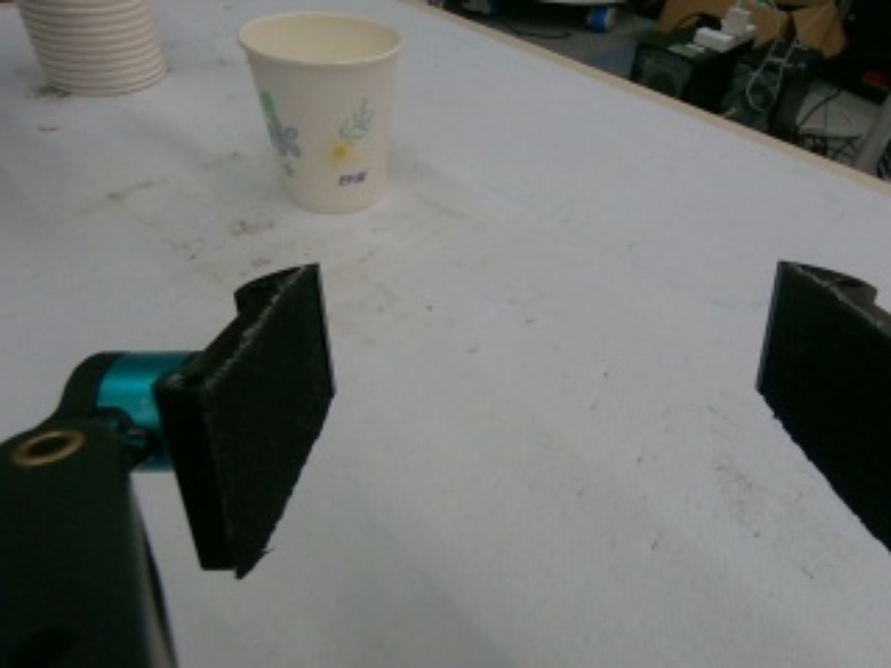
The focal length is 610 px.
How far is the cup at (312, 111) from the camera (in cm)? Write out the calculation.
Real size ≈ 5.9 cm
Endpoints: (264, 106), (391, 119)
Size in pixels = √((391 - 264)² + (119 - 106)²) = 128 px
Depth = focal length × real size / size in pixels = 610 × 5.9 / 128 = 28.1 cm
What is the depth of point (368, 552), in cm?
18.5
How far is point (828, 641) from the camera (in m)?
0.180
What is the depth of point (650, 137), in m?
0.426
